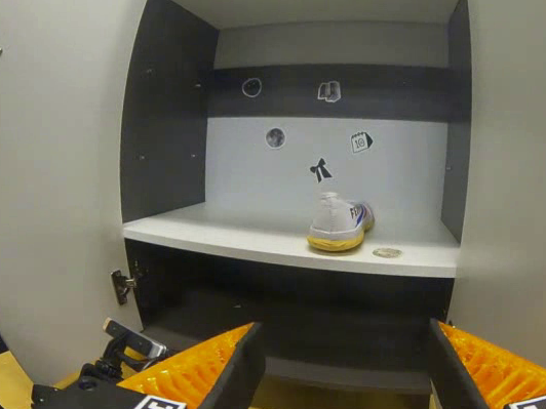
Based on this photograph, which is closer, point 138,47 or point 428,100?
point 138,47

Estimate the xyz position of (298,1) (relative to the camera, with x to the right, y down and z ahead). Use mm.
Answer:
(22, -408, 485)

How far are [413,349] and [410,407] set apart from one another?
0.415 ft

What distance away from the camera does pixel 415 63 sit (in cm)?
52.7

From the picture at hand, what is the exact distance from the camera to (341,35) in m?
0.563

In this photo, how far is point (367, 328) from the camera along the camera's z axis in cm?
49.4

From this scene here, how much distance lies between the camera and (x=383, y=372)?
373 millimetres

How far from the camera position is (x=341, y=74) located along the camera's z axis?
579 mm

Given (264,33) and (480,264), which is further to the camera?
(264,33)

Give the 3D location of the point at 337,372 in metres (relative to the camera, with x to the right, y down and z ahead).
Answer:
(0.073, 0.259, 0.387)

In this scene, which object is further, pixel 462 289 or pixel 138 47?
pixel 138 47

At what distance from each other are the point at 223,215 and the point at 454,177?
1.348ft

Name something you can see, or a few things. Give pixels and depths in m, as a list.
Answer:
- yellow sole [336,245]: 0.391 m
- small round disc [387,253]: 0.390 m

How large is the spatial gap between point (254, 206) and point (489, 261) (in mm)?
508

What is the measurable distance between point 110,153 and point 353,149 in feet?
1.399

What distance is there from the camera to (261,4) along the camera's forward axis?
19.88 inches

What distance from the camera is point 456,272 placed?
0.321m

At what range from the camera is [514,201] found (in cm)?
18.9
